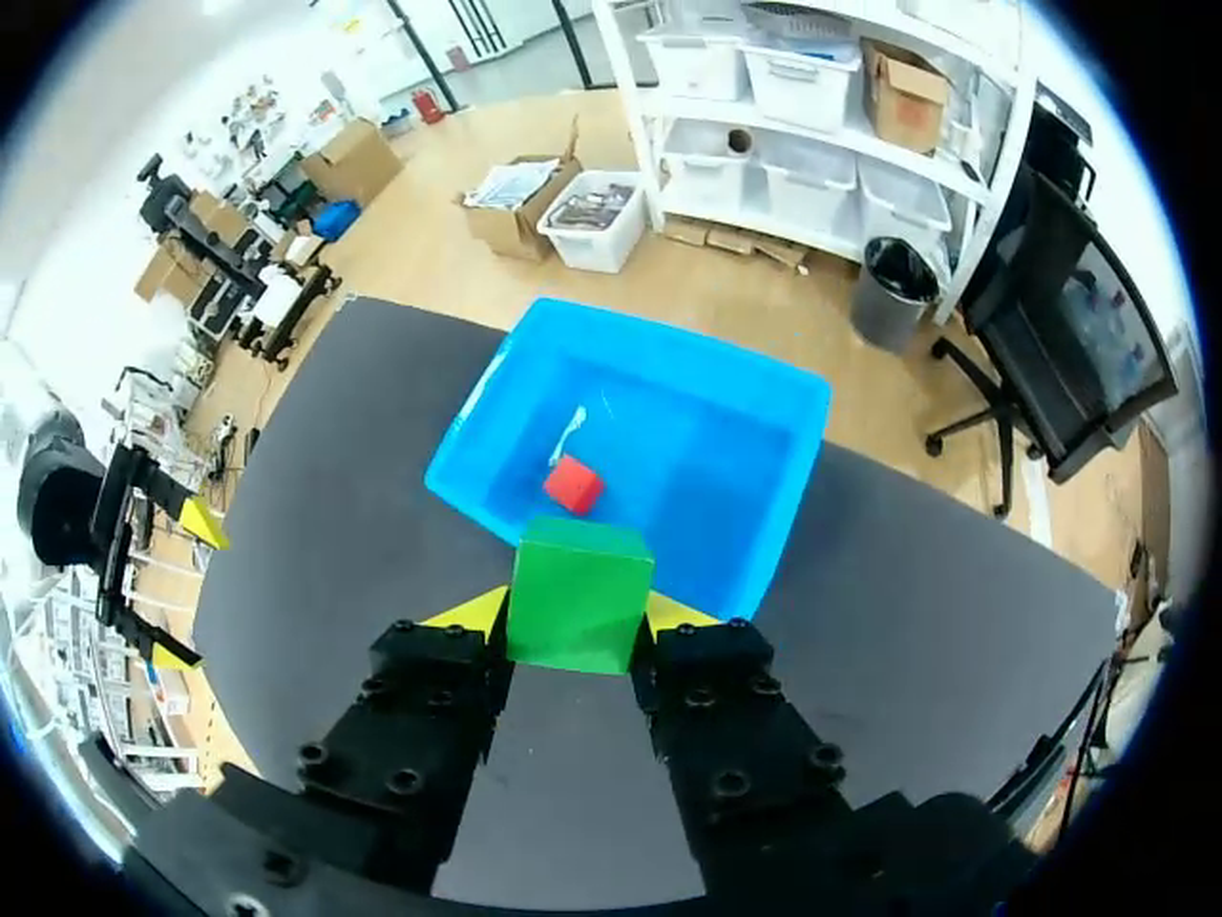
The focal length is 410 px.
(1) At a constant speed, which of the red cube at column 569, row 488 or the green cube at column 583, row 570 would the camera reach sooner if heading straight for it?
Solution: the green cube
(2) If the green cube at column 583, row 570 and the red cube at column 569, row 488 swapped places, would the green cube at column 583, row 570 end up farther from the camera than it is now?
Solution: yes
